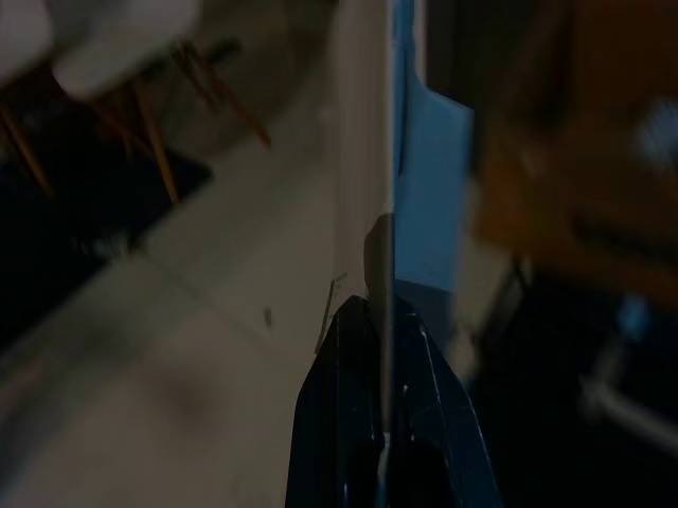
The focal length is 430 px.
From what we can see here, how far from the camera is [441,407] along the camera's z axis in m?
0.068

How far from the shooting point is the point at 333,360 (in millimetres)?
77

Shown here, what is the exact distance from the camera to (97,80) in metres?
0.885

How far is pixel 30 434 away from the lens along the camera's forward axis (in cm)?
88.8

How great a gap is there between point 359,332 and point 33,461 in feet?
3.510

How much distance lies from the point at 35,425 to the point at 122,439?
202 mm

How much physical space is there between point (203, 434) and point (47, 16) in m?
0.953

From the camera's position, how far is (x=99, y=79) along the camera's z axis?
2.910 ft

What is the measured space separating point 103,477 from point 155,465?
105 millimetres

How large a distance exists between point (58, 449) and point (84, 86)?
0.741 meters

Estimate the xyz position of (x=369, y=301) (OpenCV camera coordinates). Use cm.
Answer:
(0.6, 1.0, 8.7)

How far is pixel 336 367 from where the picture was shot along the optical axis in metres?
0.075

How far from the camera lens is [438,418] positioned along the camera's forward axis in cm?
6.7

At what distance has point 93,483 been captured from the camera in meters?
0.825

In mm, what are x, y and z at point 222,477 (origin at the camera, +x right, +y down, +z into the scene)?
(-219, 427, 805)

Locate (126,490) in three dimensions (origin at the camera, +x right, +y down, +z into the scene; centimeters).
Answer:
(-40.3, 45.5, 81.1)

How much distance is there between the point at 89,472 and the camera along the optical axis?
0.835 m

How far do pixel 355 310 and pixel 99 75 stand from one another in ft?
3.363
